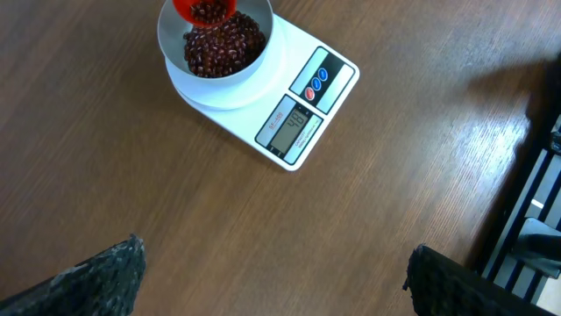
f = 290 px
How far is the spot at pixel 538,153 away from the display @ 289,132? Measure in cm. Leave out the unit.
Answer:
28.7
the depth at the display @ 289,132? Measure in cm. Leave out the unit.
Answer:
33.6
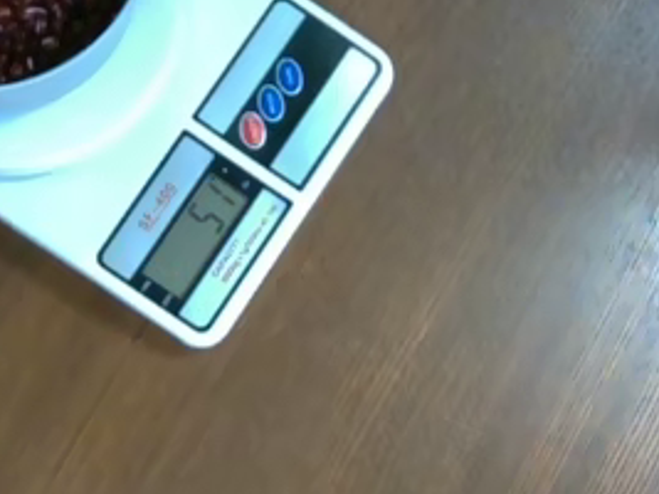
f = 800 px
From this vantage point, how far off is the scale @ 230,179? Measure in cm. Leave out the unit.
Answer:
34.1
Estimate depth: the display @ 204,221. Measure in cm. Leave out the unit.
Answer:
33.5
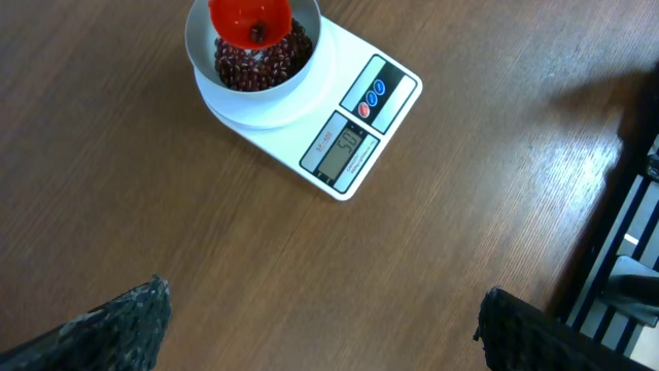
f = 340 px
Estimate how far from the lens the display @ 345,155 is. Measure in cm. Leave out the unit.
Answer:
33.7
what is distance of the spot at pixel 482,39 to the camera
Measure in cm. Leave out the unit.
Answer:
36.8
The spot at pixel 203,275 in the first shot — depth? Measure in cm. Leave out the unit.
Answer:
33.4
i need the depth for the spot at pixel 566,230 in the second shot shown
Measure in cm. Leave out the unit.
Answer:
37.7
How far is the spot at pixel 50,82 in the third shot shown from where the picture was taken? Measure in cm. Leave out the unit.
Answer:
38.7
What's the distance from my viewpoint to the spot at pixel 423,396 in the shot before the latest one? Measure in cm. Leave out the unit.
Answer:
35.1
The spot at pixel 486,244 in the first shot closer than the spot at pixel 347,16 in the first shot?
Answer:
yes
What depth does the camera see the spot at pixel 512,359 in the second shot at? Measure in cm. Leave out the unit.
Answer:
36.0
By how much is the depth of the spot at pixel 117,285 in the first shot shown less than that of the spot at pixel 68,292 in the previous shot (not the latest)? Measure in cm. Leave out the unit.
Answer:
25.8
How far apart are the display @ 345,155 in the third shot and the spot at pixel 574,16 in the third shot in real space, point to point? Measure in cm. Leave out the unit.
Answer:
30.1
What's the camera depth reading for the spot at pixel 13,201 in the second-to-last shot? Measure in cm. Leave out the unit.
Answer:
31.8
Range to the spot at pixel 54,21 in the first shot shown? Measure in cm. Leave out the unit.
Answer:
39.8
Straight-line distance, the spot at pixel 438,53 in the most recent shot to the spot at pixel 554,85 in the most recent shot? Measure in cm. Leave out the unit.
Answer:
12.9
